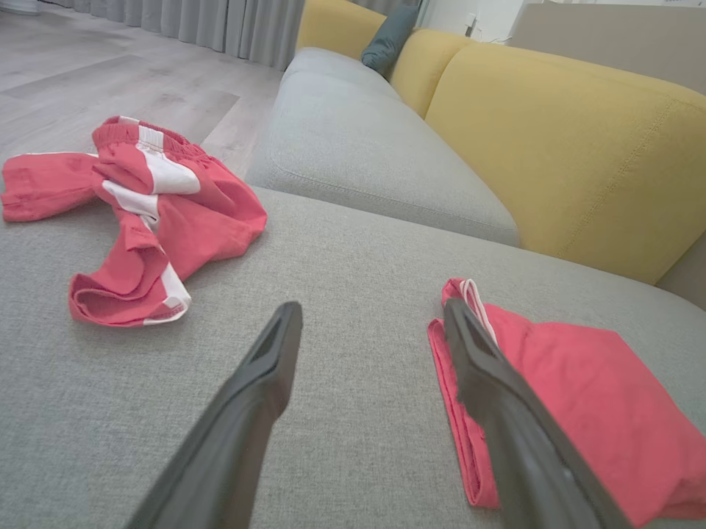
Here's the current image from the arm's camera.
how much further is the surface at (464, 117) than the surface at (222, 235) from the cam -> 94.3 cm more distance.
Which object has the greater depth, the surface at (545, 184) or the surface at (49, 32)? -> the surface at (49, 32)
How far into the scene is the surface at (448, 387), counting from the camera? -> I'd say 24.2 cm.
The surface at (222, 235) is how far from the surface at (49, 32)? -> My estimate is 292.1 cm.
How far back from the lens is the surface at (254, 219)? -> About 34.4 cm from the camera.
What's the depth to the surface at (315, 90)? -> The surface at (315, 90) sits about 113.7 cm away.
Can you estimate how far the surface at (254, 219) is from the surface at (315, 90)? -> About 93.7 cm, straight-line.
